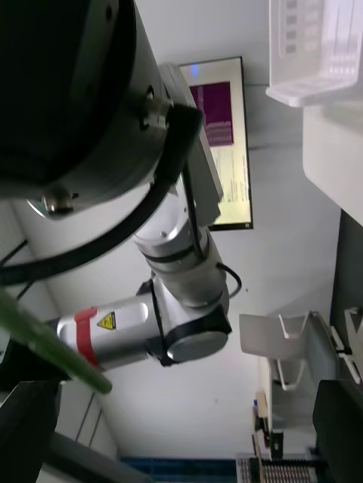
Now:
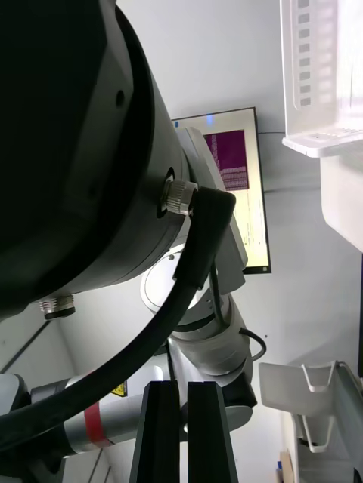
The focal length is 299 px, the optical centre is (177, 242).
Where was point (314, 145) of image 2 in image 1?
[296, 94]
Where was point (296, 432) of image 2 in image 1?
[271, 374]
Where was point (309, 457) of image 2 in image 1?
[282, 396]
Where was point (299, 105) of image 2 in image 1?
[284, 52]
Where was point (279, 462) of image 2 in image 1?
[255, 400]
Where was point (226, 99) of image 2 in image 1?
[212, 48]
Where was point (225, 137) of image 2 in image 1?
[211, 89]
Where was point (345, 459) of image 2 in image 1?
[313, 395]
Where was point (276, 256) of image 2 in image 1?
[258, 212]
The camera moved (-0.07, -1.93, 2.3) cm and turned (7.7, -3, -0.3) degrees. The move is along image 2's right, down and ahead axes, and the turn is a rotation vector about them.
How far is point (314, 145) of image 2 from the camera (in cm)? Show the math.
Same point in image 1: (296, 94)
Lens distortion: small
Without the rotation = (296, 94) rotated by (-7.7, 3, 0.3) degrees = (308, 139)
Disparity in x = 308 - 314 = -6 px, too small to triangulate
Depth ~ 50.3 cm
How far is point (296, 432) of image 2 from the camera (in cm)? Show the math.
Same point in image 1: (271, 374)
Lens distortion: small
Without the rotation = (271, 374) rotated by (-7.7, 3, 0.3) degrees = (295, 429)
Disparity in y = 429 - 432 = -3 px, too small to triangulate
Depth ~ 233.5 cm
